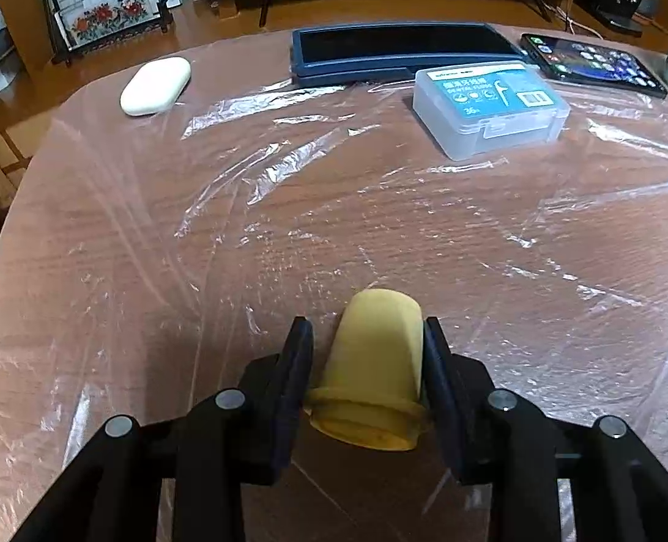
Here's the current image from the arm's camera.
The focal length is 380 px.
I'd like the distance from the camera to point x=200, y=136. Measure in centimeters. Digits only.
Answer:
19.6
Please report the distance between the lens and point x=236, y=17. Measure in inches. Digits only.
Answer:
35.9
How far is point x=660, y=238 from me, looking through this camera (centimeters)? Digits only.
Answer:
14.6
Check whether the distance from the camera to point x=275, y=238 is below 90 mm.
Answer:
no
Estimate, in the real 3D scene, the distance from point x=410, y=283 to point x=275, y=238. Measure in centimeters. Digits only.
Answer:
6.0
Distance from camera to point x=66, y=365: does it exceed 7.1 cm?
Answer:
yes
